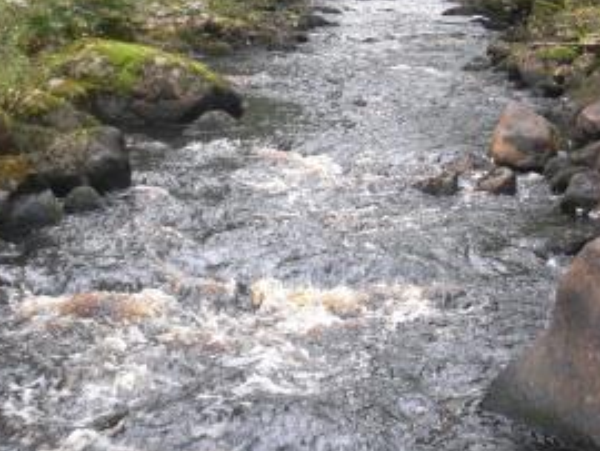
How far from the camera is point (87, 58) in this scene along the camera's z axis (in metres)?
17.8

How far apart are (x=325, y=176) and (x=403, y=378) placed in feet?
21.4

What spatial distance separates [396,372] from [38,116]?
26.8 feet

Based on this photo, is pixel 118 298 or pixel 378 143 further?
pixel 378 143

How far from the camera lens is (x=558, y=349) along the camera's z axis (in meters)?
7.41

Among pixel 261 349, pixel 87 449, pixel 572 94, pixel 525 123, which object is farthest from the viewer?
pixel 572 94

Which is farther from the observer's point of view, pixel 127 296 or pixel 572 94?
pixel 572 94

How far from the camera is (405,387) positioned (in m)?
8.20

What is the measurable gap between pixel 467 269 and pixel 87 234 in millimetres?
4490

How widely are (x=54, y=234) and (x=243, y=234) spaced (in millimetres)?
2247

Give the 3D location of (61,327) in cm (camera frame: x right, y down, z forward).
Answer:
(-222, 94, 921)

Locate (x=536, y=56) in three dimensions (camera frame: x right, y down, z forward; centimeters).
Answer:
(541, -387, 2225)

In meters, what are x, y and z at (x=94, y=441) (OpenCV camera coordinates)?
(-1.50, 1.57, 7.27)

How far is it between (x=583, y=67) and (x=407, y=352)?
13881 mm

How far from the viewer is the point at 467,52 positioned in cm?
2636

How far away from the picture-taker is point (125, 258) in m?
11.0

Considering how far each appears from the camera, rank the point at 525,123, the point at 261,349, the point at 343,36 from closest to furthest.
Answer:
the point at 261,349
the point at 525,123
the point at 343,36

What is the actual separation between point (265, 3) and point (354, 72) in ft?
27.3

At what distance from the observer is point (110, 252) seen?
11.2 meters

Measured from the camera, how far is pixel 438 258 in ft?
36.4

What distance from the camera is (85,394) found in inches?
313

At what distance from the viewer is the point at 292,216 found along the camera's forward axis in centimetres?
1253

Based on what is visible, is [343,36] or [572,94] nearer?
[572,94]
